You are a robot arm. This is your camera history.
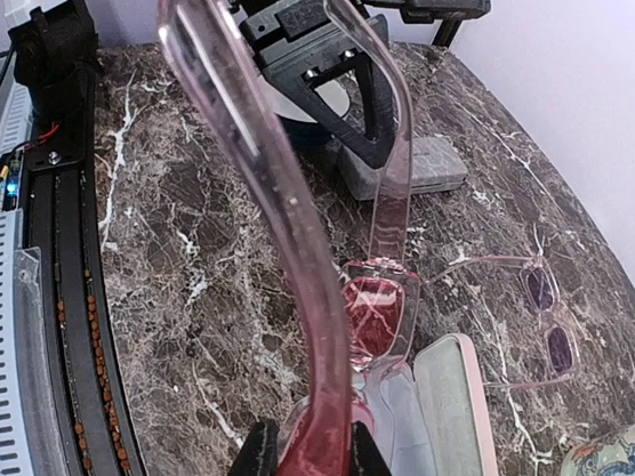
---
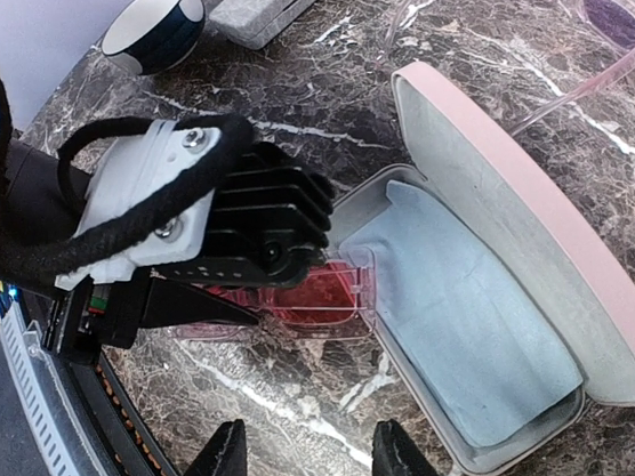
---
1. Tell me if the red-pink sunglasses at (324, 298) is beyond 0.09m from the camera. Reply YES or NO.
YES
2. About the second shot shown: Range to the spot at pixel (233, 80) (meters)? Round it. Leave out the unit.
0.32
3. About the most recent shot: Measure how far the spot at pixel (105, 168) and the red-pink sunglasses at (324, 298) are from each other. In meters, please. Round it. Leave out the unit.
0.14
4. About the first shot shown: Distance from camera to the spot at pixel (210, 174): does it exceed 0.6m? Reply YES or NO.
NO
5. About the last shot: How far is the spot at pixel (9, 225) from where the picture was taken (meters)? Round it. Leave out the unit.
0.11
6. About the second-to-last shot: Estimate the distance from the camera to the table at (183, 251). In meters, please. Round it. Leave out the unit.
0.35
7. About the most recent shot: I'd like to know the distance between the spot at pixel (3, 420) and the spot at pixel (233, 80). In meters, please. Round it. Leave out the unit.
0.41
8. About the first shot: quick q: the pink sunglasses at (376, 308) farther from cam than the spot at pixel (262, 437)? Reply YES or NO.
YES
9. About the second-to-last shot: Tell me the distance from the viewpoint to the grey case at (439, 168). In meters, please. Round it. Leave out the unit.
0.45
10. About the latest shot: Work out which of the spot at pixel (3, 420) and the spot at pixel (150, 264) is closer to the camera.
spot at pixel (150, 264)
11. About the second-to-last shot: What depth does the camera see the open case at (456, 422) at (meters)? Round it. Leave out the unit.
0.25
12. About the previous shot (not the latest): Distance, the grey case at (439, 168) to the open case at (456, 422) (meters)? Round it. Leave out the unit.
0.30
